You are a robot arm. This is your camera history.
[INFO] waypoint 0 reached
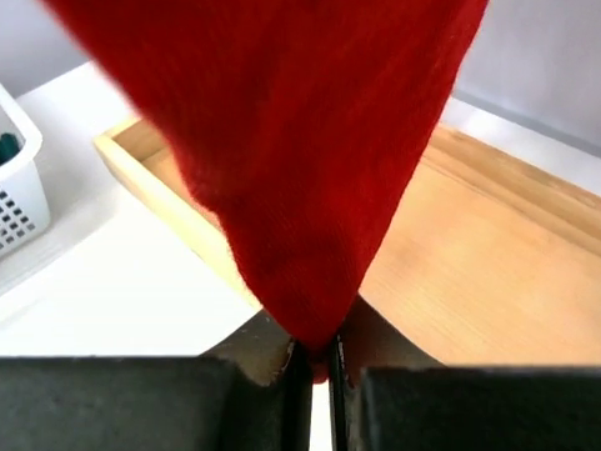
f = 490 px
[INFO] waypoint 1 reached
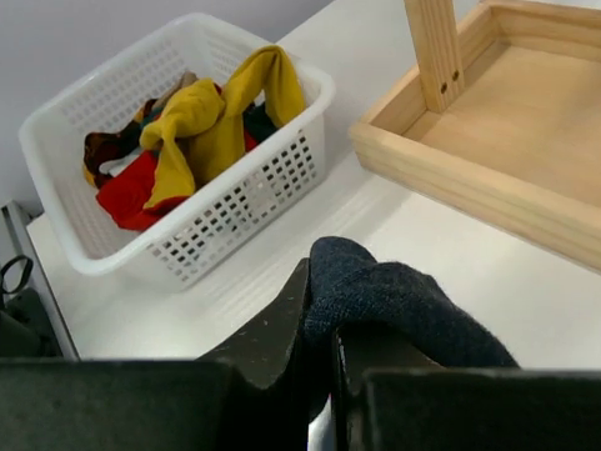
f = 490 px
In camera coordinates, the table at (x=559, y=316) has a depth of 330 millimeters.
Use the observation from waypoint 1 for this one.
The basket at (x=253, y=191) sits 433 millimeters from the camera.
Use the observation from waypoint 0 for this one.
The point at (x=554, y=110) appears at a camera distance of 500 millimeters.
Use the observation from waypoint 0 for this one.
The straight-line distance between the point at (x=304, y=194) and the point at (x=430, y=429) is 48 millimeters.
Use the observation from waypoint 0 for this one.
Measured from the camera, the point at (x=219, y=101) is 60 millimeters away.
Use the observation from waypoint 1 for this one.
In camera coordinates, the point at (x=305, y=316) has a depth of 101 millimeters.
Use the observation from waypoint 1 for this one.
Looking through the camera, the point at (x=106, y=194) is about 527 millimeters away.
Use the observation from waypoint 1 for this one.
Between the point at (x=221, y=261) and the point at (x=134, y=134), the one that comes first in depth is the point at (x=221, y=261).
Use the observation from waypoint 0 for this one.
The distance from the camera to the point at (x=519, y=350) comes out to 348 millimeters.
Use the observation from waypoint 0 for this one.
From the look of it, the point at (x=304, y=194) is 75 millimeters from the camera.
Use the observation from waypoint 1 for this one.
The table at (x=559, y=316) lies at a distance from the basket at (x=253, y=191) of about 261 millimeters.
